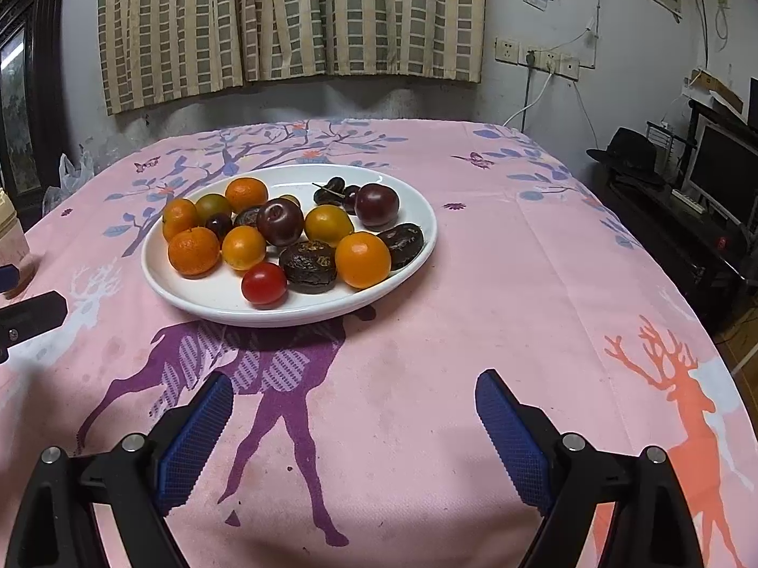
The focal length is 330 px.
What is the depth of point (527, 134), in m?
1.00
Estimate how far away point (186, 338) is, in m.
0.21
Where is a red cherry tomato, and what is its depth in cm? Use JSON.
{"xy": [265, 283], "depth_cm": 21.0}
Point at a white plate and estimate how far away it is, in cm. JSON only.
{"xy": [214, 297], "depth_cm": 23.1}
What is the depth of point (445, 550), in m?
0.10
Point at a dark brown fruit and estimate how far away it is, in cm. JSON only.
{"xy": [405, 242], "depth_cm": 23.5}
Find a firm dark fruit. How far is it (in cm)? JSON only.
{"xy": [279, 218], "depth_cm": 24.8}
